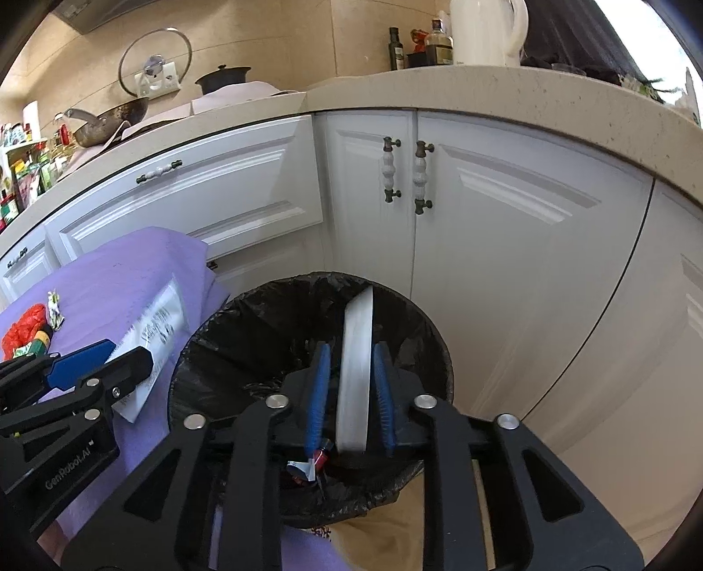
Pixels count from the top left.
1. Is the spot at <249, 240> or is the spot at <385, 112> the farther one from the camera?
spot at <249, 240>
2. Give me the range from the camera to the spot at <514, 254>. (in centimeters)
29.7
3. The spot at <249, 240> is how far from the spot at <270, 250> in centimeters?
10.7
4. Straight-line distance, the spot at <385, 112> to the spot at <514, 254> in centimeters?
30.9
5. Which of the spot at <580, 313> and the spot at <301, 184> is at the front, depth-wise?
spot at <580, 313>
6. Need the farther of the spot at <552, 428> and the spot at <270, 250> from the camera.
spot at <270, 250>
